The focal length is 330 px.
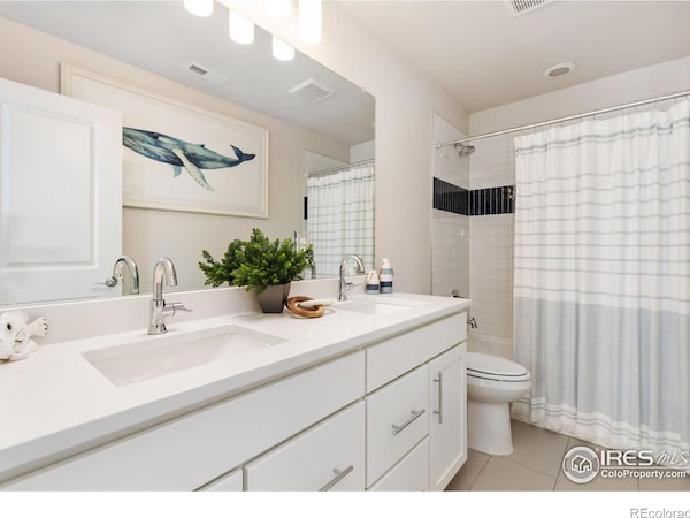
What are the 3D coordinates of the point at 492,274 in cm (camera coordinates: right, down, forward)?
(121, 13, 279)

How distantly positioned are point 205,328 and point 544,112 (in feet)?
9.44

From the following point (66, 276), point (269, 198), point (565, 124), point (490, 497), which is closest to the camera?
point (490, 497)

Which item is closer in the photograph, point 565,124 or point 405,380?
point 405,380

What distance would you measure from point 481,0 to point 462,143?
107 cm

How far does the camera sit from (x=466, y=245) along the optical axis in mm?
2891

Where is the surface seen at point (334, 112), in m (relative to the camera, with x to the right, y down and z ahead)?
(-0.06, -0.73, 1.67)

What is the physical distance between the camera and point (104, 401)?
514mm

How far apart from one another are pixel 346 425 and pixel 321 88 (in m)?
1.45

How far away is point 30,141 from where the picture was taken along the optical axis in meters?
0.81

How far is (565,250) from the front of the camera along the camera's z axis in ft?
6.60

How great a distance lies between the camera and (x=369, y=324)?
105cm

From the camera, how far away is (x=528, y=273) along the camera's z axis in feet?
7.01

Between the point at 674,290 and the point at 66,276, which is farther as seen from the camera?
the point at 674,290

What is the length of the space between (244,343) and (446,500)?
25.4 inches

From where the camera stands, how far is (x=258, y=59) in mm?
1324

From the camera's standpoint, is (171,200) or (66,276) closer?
(66,276)

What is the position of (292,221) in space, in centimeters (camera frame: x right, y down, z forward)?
(-23, -16, 146)

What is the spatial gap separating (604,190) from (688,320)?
0.75 m

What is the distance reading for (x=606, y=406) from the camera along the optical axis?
1.88 meters

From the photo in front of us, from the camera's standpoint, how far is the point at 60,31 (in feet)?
2.86

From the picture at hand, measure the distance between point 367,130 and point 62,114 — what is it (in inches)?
52.3

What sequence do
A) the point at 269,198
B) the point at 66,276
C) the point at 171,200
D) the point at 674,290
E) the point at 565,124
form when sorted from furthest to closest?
the point at 565,124, the point at 674,290, the point at 269,198, the point at 171,200, the point at 66,276
